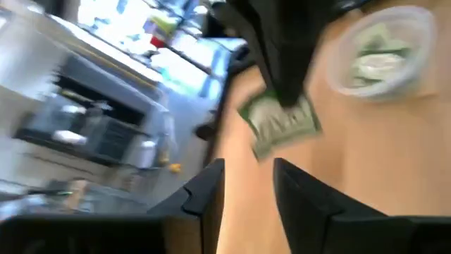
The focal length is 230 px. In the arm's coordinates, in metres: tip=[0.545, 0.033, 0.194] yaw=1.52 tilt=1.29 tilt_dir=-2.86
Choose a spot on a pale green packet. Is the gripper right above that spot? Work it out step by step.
Pale green packet: pixel (280, 125)
Going straight down, the gripper lands: below the picture
Gap right in the picture: about 0.009 m
Gap up in the picture: about 0.039 m
Picture right, in the arm's axes = (cos(yaw), sin(yaw)) = (cos(1.52), sin(1.52)) = (0.051, 0.999)
Picture up, in the arm's axes = (-sin(yaw), cos(yaw)) = (-0.999, 0.051)
Move = gap right * picture right + gap up * picture up = 0.009 * (0.051, 0.999) + 0.039 * (-0.999, 0.051) = (-0.039, 0.011) m
Goal = tip + move = (0.545, 0.033) + (-0.039, 0.011) = (0.506, 0.044) m
Distance to move = sqrt((-0.039)^2 + 0.011^2) = 0.041 m
Lined up (within 0.02 m)? 0.041 >= 0.02, so no
